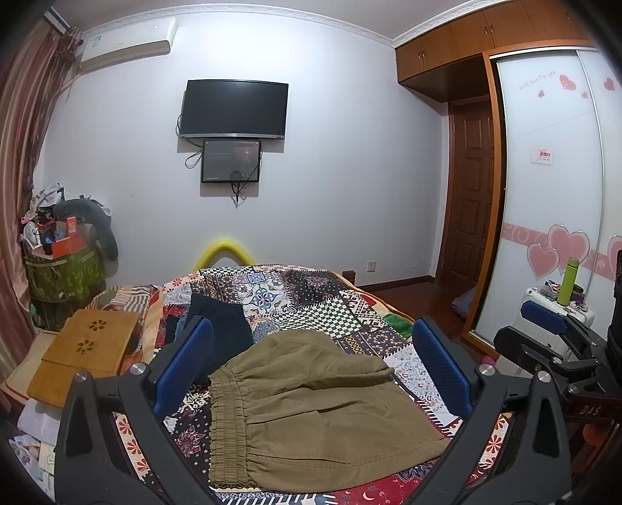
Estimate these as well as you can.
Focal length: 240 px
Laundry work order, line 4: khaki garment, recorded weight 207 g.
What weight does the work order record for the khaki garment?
207 g

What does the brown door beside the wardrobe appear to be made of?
The brown door appears to be made of wood.

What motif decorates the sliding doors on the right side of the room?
The sliding doors are decorated with pink hearts.

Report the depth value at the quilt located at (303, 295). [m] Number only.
0.90

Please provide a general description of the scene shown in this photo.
The photo shows a bedroom with a bed on which a khaki garment and a dark folded garment are lying. Two dark screens and an air conditioner are mounted on the pale wall, and a wardrobe stands to the right. The two arms of a gripper with blue pads extend into the foreground.

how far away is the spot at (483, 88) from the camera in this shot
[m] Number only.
1.33

